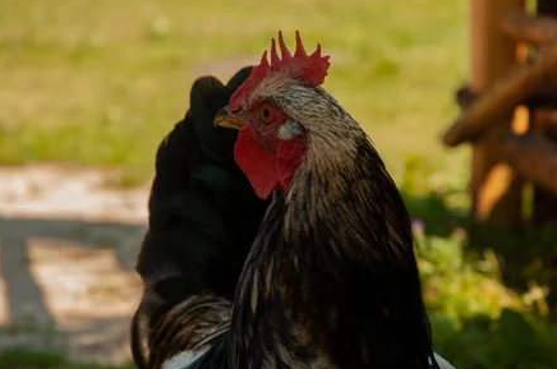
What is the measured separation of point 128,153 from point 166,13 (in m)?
6.63

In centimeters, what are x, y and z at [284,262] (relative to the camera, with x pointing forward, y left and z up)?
(244, -1, -17)

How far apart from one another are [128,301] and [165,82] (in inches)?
216

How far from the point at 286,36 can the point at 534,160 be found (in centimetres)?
766

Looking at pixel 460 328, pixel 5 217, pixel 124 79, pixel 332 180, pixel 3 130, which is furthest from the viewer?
pixel 124 79

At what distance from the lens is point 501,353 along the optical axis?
174 inches

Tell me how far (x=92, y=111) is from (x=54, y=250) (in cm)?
362

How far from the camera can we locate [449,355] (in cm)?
442

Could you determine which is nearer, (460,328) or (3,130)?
(460,328)

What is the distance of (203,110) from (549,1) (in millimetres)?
3212

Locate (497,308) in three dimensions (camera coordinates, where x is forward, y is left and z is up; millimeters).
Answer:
(5168, -1043, -590)

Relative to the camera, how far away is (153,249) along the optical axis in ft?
11.8

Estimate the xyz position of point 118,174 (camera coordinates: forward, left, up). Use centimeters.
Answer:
(853, 124, 8)

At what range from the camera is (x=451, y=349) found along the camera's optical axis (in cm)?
447

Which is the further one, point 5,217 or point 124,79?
point 124,79

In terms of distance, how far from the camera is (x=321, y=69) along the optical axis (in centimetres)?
257

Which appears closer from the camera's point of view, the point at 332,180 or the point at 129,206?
the point at 332,180

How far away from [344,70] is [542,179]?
5.89 metres

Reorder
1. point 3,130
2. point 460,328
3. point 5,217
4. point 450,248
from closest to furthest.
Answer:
point 460,328 < point 450,248 < point 5,217 < point 3,130

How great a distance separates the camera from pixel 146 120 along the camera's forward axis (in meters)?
10.0

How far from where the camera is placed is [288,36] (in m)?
13.3

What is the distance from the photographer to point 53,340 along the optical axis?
5.79 m

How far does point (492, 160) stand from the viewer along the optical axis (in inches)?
251
